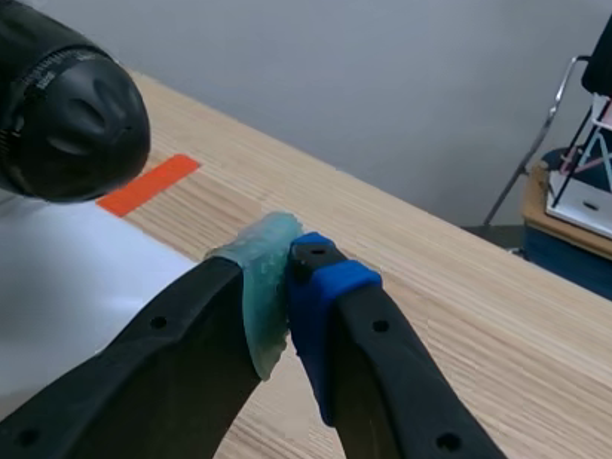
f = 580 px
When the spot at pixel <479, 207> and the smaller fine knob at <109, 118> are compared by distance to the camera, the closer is the smaller fine knob at <109, 118>.
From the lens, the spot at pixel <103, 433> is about 7.0 cm away.
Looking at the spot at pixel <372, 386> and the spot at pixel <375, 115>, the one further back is the spot at pixel <375, 115>.
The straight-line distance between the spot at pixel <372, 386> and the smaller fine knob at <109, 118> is 12.7 cm.
